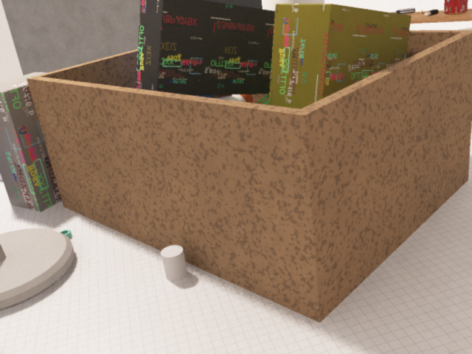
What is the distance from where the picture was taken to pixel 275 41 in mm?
463

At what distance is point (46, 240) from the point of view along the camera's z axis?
547 millimetres

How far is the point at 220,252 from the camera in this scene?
459 millimetres

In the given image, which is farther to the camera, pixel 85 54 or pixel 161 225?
pixel 85 54

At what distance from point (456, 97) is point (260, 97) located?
0.30 meters

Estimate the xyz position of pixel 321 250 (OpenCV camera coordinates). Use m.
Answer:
(0.064, 0.055, 0.383)

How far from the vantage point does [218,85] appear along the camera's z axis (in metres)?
0.55

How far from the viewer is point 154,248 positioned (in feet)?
1.77

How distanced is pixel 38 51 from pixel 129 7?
1.701 ft

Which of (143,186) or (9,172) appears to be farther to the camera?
(9,172)

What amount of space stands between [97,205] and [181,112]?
226mm

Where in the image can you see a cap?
(174,262)

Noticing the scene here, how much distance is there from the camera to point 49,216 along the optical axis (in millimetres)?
645

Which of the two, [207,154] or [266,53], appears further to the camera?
[266,53]

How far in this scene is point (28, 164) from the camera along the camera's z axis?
0.64 metres

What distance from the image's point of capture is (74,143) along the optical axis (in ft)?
1.89

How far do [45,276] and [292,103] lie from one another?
0.28 m

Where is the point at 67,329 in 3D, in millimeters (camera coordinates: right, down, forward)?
(-143, 129, 433)
